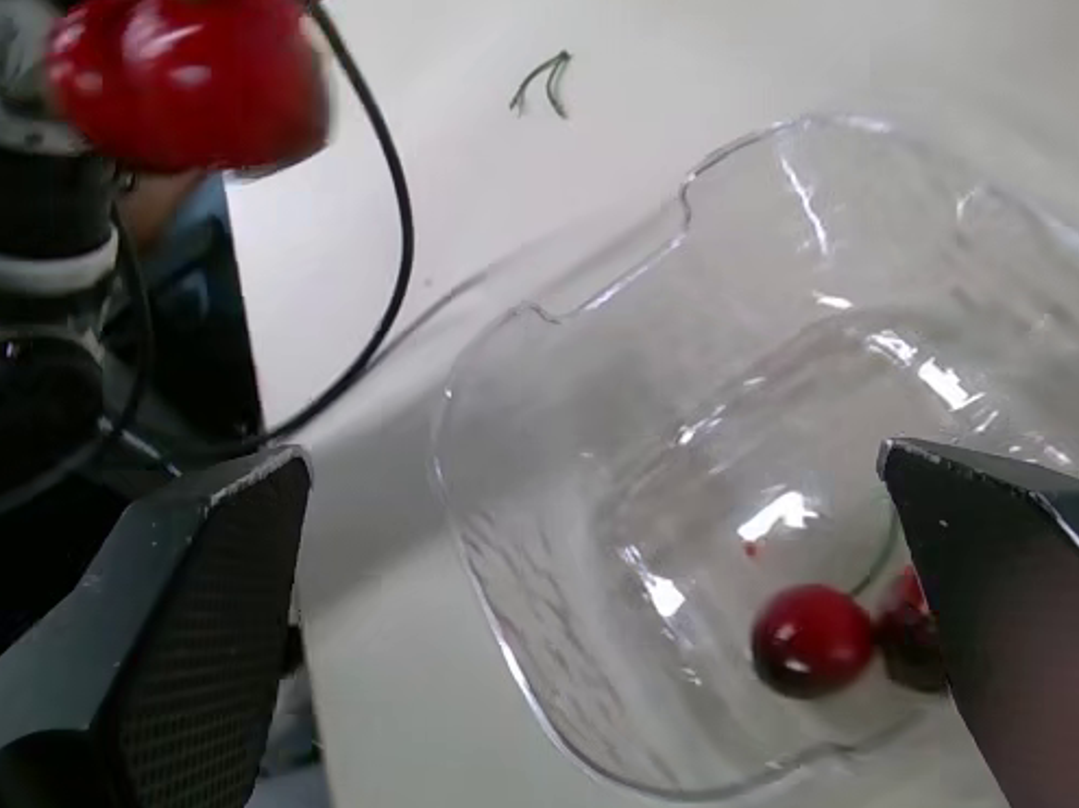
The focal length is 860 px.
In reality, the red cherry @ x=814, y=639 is 2.9 centimetres wide.
